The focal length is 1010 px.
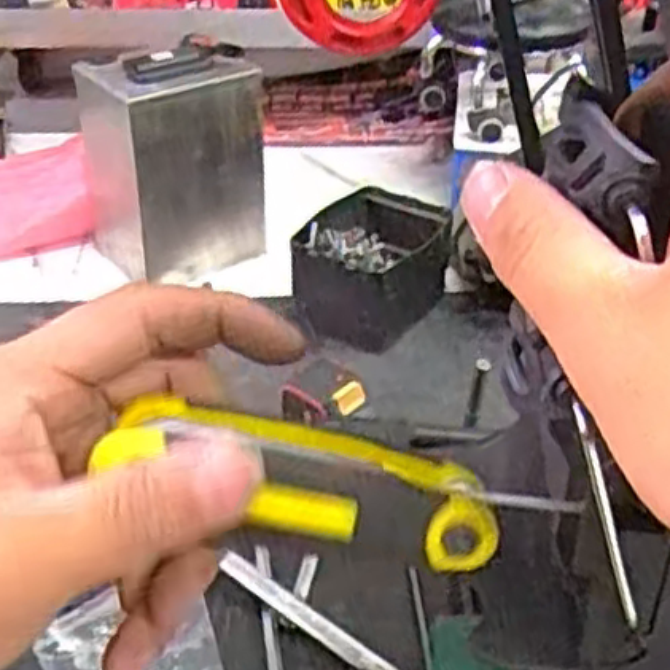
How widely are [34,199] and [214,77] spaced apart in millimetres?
416

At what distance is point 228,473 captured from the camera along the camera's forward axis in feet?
0.85

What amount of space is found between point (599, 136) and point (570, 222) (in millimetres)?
23

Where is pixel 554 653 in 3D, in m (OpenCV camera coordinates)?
(0.063, 0.091, 0.293)

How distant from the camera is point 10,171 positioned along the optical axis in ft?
5.87

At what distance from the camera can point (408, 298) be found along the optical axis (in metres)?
1.46

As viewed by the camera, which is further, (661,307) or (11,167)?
(11,167)

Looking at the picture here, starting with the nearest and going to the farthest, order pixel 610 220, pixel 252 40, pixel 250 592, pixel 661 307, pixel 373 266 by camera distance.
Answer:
pixel 661 307 → pixel 610 220 → pixel 250 592 → pixel 373 266 → pixel 252 40

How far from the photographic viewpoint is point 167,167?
1.55 meters

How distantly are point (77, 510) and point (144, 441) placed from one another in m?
0.03

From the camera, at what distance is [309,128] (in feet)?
6.67

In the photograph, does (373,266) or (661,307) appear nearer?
(661,307)

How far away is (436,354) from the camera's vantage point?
1.50 metres

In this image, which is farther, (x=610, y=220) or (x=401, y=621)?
(x=401, y=621)

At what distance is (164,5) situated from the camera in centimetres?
178.2

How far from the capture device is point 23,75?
81.80 inches

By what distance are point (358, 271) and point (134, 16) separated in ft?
2.19

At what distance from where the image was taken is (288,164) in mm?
1835

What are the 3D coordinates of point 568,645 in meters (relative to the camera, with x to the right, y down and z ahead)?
(0.067, 0.088, 0.291)

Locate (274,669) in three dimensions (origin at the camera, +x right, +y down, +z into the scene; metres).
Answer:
(-0.034, 0.192, 0.598)

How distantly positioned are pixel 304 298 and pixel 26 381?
1168 millimetres

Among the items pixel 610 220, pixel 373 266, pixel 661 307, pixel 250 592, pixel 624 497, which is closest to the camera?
pixel 661 307
